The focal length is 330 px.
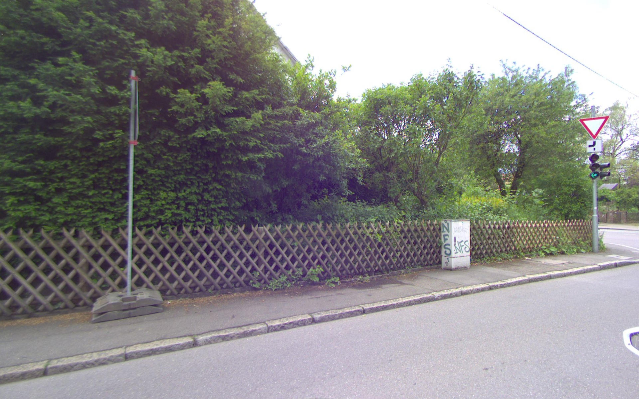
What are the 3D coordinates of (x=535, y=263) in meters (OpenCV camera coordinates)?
(5.37, 1.48, 8.24)

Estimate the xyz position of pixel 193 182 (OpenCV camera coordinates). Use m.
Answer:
(-2.00, -0.30, 5.10)

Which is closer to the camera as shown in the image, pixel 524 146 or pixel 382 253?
pixel 382 253

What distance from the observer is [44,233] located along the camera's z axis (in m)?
4.11

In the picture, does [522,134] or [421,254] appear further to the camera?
[522,134]

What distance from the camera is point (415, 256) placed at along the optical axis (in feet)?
24.4

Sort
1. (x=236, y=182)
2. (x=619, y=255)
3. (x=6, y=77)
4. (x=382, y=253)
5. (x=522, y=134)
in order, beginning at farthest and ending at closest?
1. (x=522, y=134)
2. (x=619, y=255)
3. (x=382, y=253)
4. (x=236, y=182)
5. (x=6, y=77)

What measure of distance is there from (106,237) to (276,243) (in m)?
2.48

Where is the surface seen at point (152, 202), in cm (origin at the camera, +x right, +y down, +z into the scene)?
(-249, 1, 482)

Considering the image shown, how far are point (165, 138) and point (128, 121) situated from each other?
690mm

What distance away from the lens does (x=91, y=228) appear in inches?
176

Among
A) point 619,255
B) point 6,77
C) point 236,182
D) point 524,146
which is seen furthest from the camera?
point 524,146

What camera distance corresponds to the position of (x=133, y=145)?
4416mm

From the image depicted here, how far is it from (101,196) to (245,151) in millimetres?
2062

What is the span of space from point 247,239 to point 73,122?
3.09m

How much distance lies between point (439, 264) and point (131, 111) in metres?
6.75

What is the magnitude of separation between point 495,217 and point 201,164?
28.8 feet

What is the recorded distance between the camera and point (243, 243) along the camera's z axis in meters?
5.98

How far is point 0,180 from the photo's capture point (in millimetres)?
3980

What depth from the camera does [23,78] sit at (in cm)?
373

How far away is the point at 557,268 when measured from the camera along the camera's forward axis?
770cm

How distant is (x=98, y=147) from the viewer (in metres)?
4.36

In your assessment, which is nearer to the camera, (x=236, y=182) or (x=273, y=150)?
(x=273, y=150)
